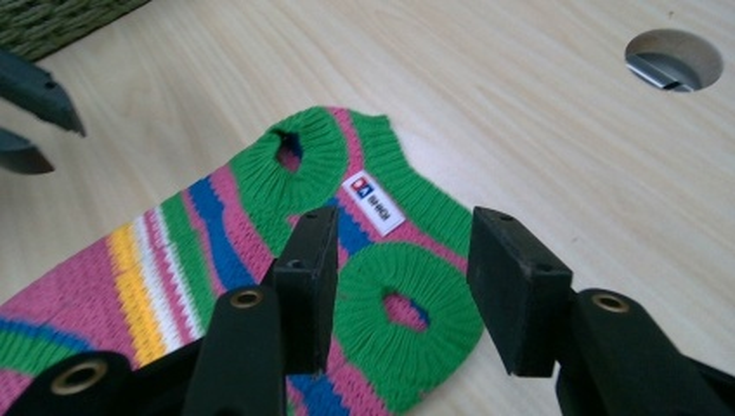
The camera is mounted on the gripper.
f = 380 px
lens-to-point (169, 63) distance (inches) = 11.0
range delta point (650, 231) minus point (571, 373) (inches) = 4.5
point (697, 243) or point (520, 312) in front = point (520, 312)
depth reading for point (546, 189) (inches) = 7.8
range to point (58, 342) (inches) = 7.4
